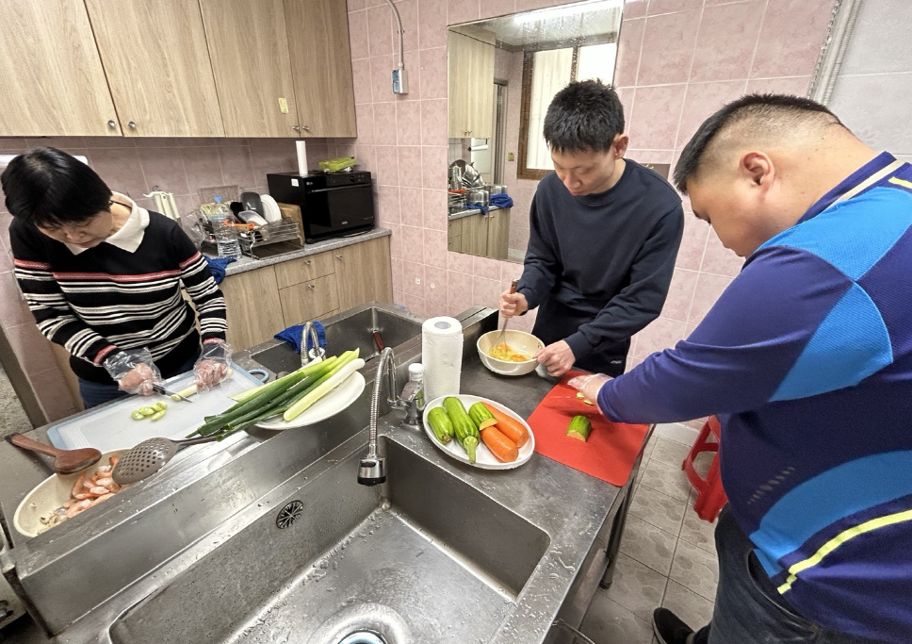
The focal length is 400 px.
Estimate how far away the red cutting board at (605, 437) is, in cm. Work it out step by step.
Edges: (535, 407), (633, 466)
Physical span: about 27.8 cm
Span in pixels = sqrt((633 - 535)^2 + (466 - 407)^2) = 114 px
Depth = focal length * physical span / span in pixels = 400 * 27.8 / 114 = 97.5 cm
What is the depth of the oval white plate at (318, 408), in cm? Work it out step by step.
Edges: (258, 428), (362, 374)
Physical span: about 27.5 cm
Span in pixels = sqrt((362 - 258)^2 + (428 - 374)^2) = 117 px
Depth = focal length * physical span / span in pixels = 400 * 27.5 / 117 = 94.0 cm
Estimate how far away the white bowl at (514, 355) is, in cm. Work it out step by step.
Edges: (476, 345), (544, 345)
Physical span: about 22.6 cm
Span in pixels = 544 - 476 = 68 px
Depth = focal length * physical span / span in pixels = 400 * 22.6 / 68 = 132.9 cm
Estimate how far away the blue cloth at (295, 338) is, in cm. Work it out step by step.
Edges: (274, 338), (324, 326)
Physical span: about 18.5 cm
Span in pixels = sqrt((324 - 274)^2 + (338 - 326)^2) = 51 px
Depth = focal length * physical span / span in pixels = 400 * 18.5 / 51 = 145.1 cm
